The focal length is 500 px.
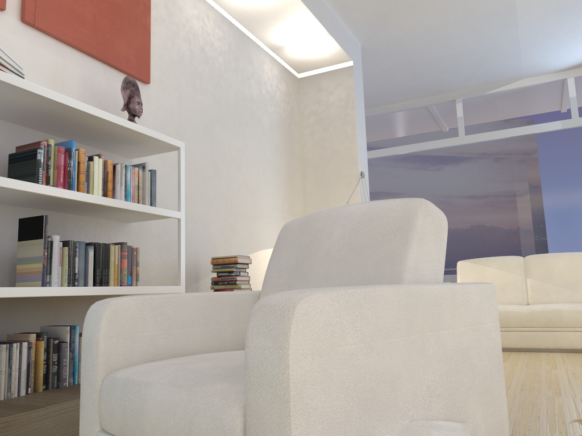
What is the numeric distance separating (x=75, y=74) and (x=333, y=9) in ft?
10.6

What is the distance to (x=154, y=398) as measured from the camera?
1.16 meters

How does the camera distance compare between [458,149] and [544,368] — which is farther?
[458,149]

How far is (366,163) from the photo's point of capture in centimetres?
600

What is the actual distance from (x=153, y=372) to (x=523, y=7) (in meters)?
5.82

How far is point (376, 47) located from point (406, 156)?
7007mm

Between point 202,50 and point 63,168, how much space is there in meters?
2.28

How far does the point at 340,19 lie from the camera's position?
564 centimetres

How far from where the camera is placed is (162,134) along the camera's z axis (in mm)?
3092

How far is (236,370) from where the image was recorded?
1199 mm

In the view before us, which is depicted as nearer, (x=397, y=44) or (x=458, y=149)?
(x=397, y=44)

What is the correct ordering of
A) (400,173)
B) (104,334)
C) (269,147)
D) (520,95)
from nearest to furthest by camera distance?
(104,334) → (269,147) → (520,95) → (400,173)

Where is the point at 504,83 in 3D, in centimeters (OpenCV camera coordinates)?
(322, -203, 758)

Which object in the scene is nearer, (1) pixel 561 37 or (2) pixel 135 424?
(2) pixel 135 424

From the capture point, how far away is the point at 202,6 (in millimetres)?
4455

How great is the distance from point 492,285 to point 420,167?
39.6 feet

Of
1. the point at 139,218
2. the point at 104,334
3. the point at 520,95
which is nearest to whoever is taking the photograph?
the point at 104,334

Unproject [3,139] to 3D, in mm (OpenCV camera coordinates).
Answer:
(-1510, -410, 2644)

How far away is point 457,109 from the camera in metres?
7.87

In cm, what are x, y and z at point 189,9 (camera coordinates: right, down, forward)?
(-86, -177, 427)

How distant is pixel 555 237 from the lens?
7.08m

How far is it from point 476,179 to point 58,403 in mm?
12985

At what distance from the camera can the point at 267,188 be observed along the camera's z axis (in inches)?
205
